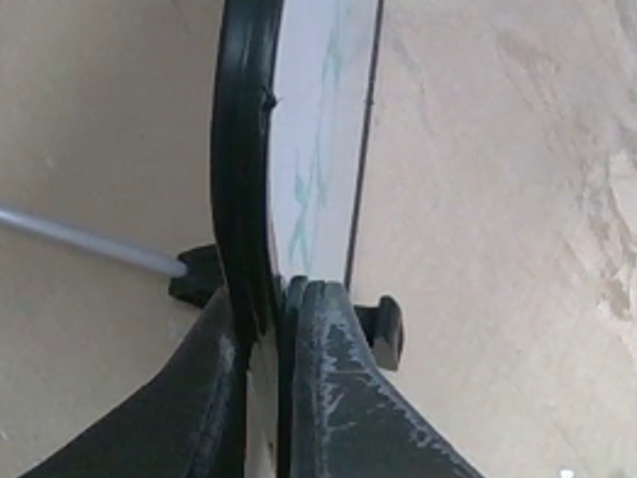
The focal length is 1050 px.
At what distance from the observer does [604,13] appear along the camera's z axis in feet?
1.56

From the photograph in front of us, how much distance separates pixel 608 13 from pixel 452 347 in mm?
205

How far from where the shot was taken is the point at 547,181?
415 mm

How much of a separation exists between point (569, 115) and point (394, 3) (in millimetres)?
93

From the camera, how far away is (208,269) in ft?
1.02

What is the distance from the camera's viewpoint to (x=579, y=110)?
440mm

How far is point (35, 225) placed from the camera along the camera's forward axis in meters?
0.29

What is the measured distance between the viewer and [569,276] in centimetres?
40.2

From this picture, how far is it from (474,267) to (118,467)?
0.975 feet

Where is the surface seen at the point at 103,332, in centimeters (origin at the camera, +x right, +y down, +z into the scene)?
(-5.8, 2.5, 29.1)

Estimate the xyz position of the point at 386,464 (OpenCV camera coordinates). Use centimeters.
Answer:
(0.6, 1.9, 8.9)

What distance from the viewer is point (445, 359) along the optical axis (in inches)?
14.02

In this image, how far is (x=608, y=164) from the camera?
1.441ft

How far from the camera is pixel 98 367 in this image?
287mm

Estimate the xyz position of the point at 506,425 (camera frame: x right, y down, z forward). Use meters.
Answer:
(0.063, 0.062, 0.360)
